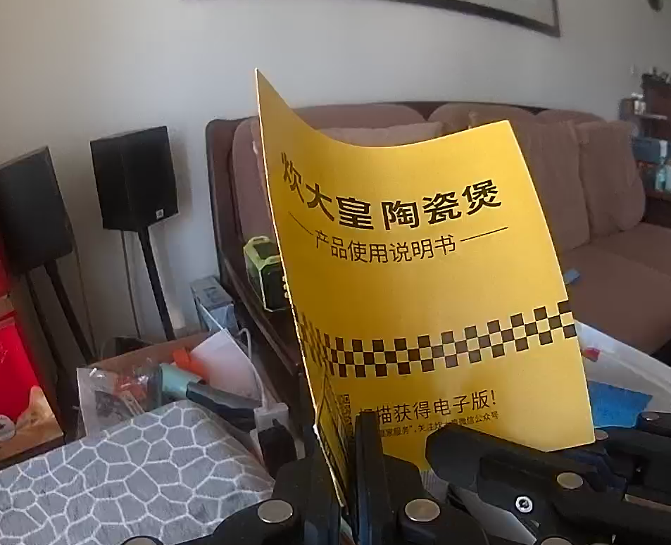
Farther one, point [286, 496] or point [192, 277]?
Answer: Point [192, 277].
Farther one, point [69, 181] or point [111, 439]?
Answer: Point [69, 181].
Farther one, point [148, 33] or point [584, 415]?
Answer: Point [148, 33].
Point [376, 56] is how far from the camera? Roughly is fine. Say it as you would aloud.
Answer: One thousand two hundred ninety-two millimetres.
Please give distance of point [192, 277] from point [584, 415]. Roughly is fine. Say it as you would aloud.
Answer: One thousand one hundred eighty-five millimetres.
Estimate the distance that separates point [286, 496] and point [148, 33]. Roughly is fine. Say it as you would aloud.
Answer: One thousand two hundred twenty-two millimetres.
